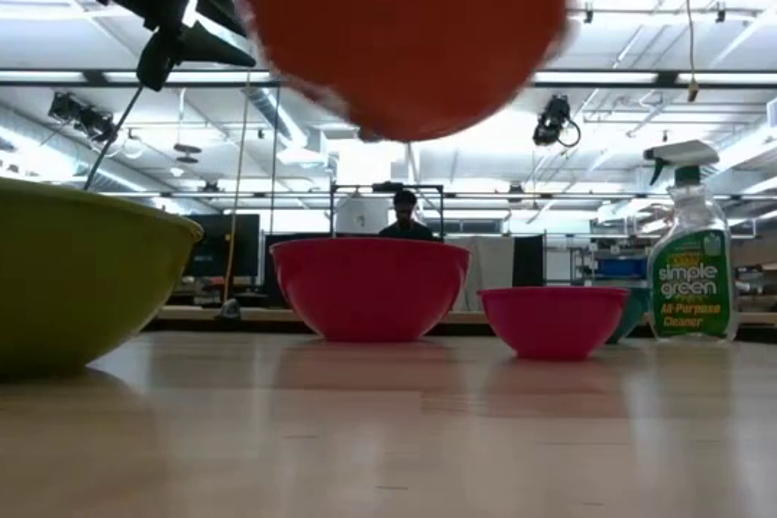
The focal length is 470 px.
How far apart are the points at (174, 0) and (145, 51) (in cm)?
6.2
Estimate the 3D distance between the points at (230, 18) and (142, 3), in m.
0.078
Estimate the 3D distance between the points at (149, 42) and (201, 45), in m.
0.058
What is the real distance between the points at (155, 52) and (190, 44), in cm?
4.7
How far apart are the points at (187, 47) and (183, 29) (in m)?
0.028
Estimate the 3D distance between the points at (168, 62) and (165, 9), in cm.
7.1
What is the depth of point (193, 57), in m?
0.495
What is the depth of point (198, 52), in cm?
49.3
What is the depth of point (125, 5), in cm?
45.3
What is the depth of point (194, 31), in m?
0.505
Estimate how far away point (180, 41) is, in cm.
48.9
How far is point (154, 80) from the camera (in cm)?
50.8
